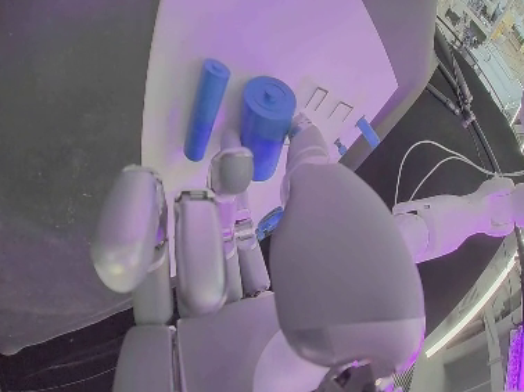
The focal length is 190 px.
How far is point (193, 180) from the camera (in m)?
0.148
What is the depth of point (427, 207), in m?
0.306
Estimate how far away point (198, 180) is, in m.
0.151
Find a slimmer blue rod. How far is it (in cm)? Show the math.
Location: (205, 105)
Edges: (195, 161), (218, 61)
Apparent span = sqrt((218 - 195)^2 + (161 - 61)^2) = 103 px
Physical span: about 5.0 cm
Distance = focal length * physical span / apparent span = 190 * 5.0 / 103 = 9.2 cm
